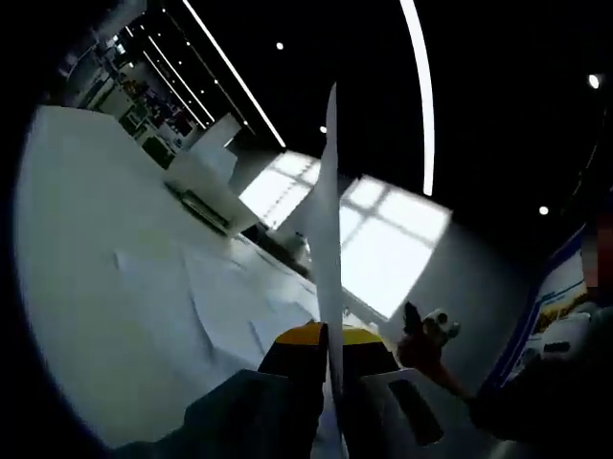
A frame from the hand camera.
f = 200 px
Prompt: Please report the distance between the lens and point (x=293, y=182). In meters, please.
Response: 4.081 meters.

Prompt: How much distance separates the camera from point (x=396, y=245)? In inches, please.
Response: The camera is 105.6 inches from point (x=396, y=245).

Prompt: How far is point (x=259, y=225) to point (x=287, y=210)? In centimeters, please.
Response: About 99.9 centimeters apart.

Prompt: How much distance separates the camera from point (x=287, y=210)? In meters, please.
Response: Around 3.700 meters.

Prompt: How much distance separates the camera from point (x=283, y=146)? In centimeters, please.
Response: I'd estimate 447.5 centimeters.

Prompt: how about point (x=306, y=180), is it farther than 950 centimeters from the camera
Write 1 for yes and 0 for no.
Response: 0

